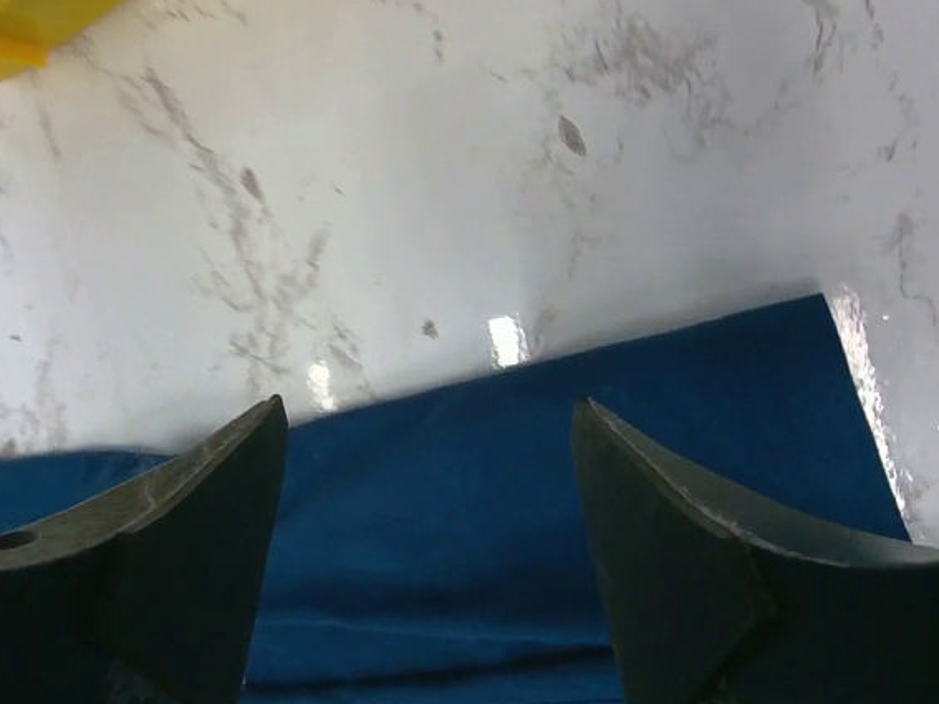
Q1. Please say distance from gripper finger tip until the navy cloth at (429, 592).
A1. The straight-line distance between the gripper tips and the navy cloth at (429, 592) is 126 millimetres.

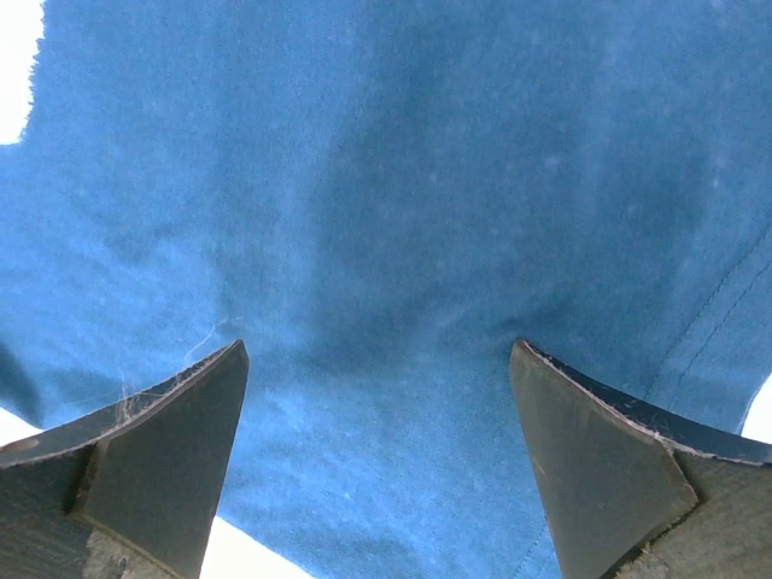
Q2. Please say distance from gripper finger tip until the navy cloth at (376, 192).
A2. The straight-line distance between the gripper tips and the navy cloth is 52 millimetres.

